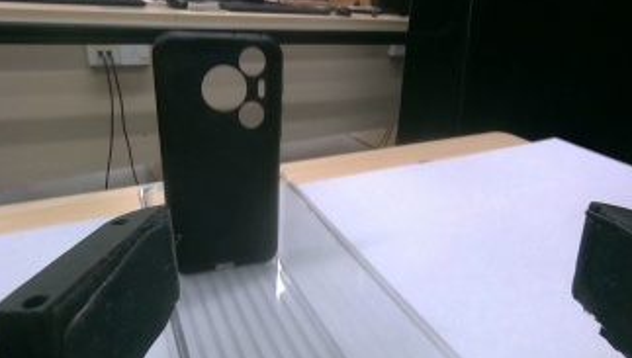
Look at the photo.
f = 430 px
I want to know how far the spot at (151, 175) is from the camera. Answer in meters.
1.760 m.
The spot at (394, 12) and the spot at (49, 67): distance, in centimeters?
147.7 cm.
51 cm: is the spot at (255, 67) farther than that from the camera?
No.
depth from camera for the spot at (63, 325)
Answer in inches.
2.3 in.
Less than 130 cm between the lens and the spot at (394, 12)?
No.
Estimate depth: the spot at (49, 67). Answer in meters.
1.244 m.
